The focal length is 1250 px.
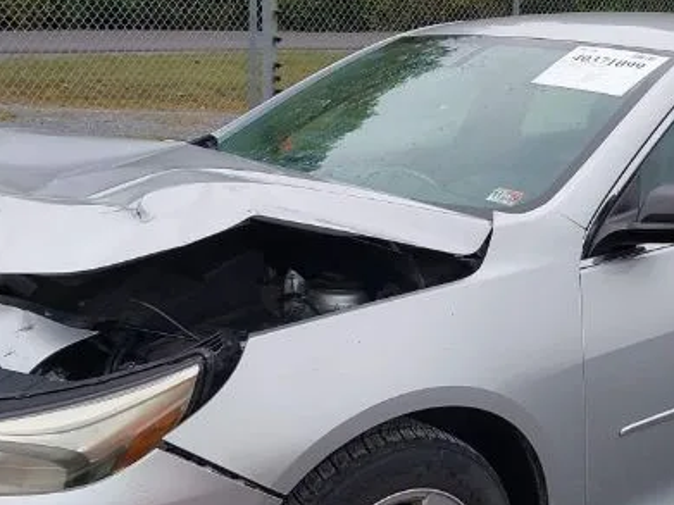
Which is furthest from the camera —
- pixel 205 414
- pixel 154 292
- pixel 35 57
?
pixel 35 57

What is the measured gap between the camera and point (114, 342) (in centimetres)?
277

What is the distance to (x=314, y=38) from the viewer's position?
1197cm

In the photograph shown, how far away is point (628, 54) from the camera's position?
142 inches

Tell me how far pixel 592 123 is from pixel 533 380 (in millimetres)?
827

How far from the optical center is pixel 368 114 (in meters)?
3.87

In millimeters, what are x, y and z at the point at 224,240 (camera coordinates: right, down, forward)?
(-260, -26, 2970)

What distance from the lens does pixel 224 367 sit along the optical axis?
2489 millimetres

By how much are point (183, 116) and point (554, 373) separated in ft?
30.7

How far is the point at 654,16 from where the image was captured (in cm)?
407

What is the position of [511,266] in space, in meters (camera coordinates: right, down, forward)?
(0.41, 0.03, 2.94)

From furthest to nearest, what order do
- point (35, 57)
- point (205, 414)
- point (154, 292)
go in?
1. point (35, 57)
2. point (154, 292)
3. point (205, 414)

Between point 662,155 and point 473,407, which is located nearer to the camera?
point 473,407

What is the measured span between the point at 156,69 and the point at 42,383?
31.8ft

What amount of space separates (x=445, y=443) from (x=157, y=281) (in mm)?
763

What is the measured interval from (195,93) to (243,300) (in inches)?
374

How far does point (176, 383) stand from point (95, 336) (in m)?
0.41

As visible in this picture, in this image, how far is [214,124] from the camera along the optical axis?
11703 millimetres

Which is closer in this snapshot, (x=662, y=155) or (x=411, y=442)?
(x=411, y=442)

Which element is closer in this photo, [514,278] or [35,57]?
[514,278]

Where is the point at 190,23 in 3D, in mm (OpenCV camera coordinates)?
(-1314, -2063, 11724)

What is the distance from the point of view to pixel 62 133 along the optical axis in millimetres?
4023

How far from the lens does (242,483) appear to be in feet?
8.03
